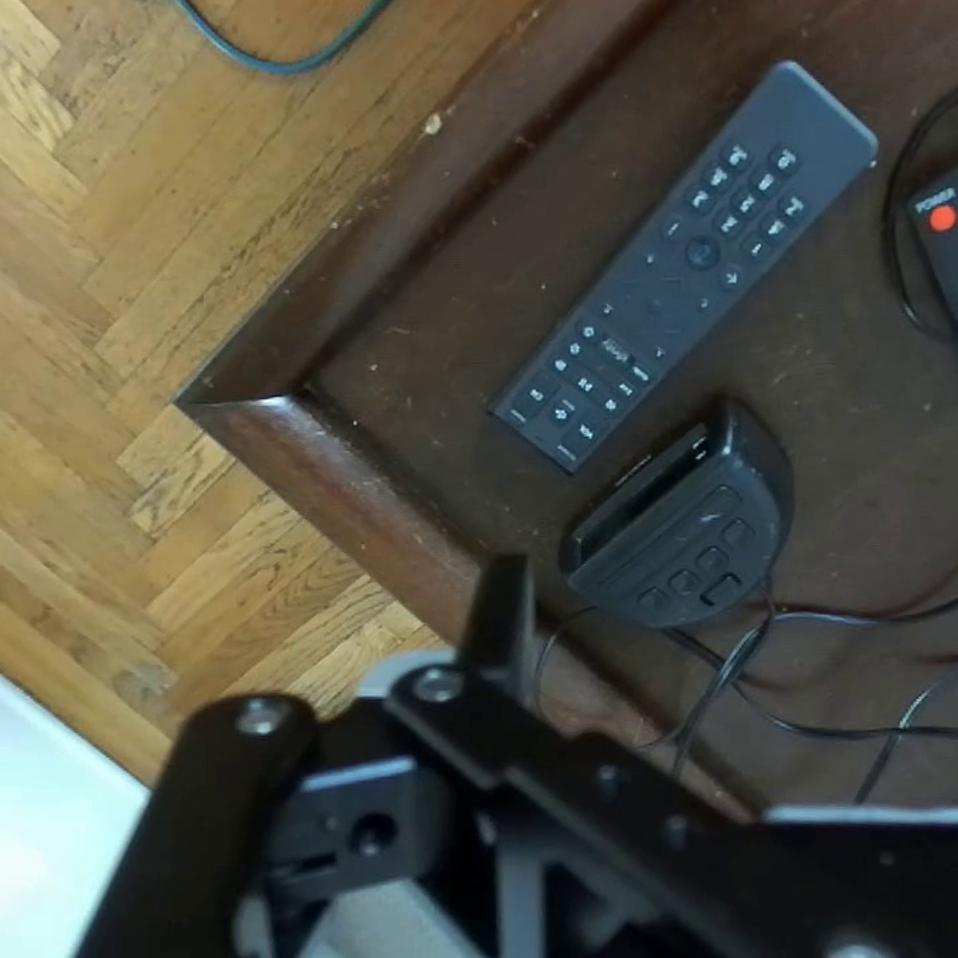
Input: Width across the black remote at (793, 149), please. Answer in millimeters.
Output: 43 millimeters.
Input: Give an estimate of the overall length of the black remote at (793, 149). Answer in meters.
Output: 0.170 meters.
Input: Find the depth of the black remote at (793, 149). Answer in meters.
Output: 0.331 meters.
